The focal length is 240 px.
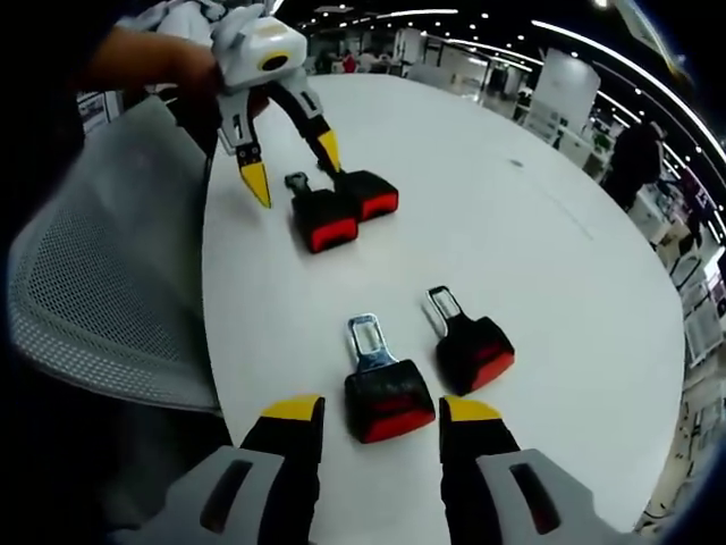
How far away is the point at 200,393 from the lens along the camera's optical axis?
0.139m

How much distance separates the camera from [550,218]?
32.2 cm

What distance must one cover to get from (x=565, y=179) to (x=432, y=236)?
585 millimetres

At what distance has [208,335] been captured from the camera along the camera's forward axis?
167 millimetres

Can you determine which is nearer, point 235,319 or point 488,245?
point 235,319

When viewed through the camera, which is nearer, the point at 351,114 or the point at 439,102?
the point at 351,114

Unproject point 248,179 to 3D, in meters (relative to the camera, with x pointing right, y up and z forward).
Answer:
(-0.114, 0.096, 0.193)

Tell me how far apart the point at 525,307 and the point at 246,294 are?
27.1 centimetres

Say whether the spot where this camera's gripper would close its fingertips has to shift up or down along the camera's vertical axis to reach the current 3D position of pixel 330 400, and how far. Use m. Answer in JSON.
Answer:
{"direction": "down", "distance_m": 0.021}

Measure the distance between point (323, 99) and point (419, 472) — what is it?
0.903 meters

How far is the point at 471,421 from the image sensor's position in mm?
76

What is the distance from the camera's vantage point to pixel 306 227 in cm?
21.2

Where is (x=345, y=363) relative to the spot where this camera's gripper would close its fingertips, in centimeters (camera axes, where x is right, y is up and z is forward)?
(-2.2, 0.2, 4.4)

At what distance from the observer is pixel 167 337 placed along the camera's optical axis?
14.7 cm

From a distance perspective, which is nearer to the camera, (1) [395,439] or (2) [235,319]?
(1) [395,439]

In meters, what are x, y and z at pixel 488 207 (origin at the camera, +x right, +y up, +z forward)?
(0.169, 0.107, 0.304)

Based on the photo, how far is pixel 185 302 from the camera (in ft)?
0.622

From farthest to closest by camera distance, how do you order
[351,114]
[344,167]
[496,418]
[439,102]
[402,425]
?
[439,102]
[351,114]
[344,167]
[402,425]
[496,418]

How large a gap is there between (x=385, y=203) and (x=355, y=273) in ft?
0.287

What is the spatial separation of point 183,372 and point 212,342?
0.039 metres

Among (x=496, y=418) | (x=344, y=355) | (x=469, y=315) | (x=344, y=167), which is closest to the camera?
(x=496, y=418)

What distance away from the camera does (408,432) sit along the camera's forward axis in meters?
0.144

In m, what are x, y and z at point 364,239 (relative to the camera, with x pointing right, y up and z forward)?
(-0.005, 0.044, 0.243)

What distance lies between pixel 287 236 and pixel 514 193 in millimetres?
369

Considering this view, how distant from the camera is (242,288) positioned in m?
0.197

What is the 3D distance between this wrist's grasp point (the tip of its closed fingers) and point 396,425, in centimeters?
2.7

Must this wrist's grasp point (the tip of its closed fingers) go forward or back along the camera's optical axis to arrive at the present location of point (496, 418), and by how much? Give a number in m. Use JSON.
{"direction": "back", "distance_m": 0.051}
